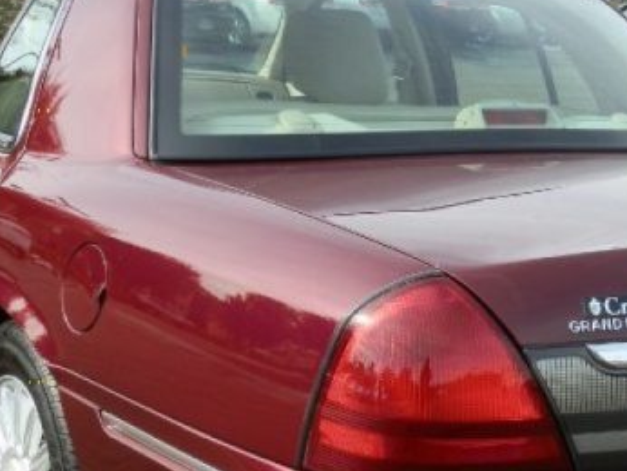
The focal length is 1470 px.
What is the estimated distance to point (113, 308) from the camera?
2.76m

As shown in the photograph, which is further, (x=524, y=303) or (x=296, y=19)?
(x=296, y=19)

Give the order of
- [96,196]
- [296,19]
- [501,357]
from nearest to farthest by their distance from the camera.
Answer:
[501,357]
[96,196]
[296,19]

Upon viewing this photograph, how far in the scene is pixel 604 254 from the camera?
2360mm

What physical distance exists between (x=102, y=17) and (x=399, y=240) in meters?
1.21

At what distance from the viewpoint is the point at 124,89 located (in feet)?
10.3

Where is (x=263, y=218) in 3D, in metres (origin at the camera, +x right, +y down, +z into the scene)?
(-0.09, -0.03, 2.61)

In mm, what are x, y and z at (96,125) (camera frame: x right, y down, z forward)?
(-459, -232, 3157)

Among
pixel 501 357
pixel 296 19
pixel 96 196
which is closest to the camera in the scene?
pixel 501 357

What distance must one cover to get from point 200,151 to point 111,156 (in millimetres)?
193

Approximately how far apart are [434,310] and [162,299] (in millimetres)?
598

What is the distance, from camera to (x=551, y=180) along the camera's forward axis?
9.61 ft

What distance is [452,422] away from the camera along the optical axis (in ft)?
7.33

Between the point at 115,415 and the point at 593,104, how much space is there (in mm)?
1489

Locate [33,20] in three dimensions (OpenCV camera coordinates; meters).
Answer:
(-0.68, -0.52, 3.65)

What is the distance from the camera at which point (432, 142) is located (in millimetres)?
3165

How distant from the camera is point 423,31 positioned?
3641 mm

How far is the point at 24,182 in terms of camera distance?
3228 millimetres

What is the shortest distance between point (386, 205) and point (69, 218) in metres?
0.70

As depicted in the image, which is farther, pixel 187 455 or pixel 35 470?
pixel 35 470

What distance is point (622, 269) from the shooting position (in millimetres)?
2328

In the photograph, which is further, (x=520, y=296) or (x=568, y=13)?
(x=568, y=13)

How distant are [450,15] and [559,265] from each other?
1513 millimetres
